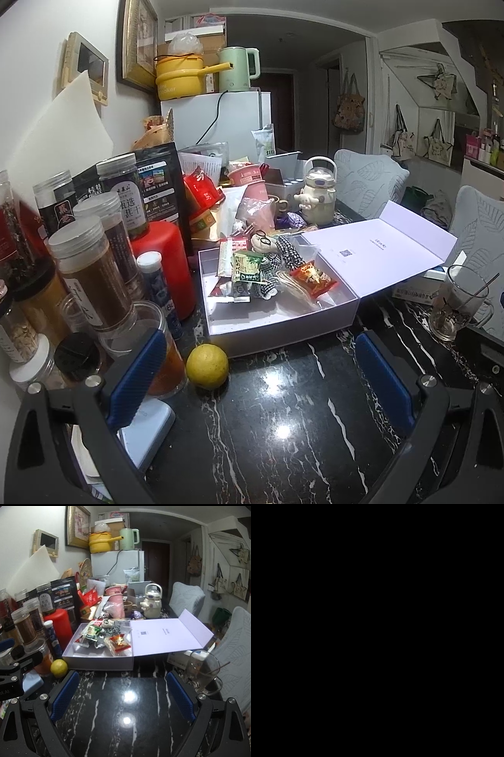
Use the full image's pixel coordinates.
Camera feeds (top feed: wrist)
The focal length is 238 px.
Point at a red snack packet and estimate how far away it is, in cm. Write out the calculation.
Pixel: (312, 277)
Edges: (301, 265), (327, 291)
Size in pixels = sqrt((327 - 301)**2 + (291 - 265)**2) = 37 px
Physical size ~ 6.1 cm
Distance from the camera = focal length * physical size / size in pixels = 238 * 6.1 / 37 = 39.2 cm
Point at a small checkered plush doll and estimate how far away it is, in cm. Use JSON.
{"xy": [279, 252], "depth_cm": 44.8}
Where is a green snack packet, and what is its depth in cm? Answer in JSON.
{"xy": [246, 269], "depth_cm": 38.8}
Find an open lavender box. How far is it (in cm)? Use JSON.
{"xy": [279, 329], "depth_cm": 31.2}
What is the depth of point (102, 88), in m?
0.389
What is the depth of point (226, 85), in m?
0.865
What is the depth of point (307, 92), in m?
2.926
